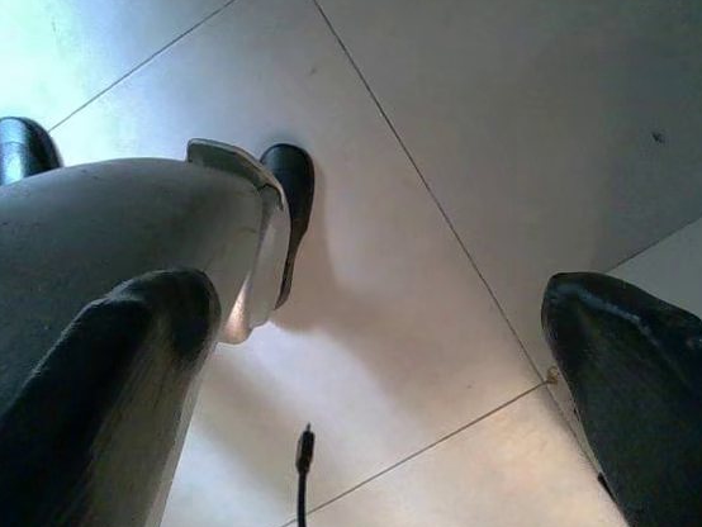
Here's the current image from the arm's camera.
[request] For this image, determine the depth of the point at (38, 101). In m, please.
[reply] 0.576 meters
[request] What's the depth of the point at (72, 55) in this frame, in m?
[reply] 0.563 meters
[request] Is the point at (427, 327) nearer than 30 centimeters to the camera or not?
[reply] No
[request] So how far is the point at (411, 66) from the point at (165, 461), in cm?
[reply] 55.1 centimeters
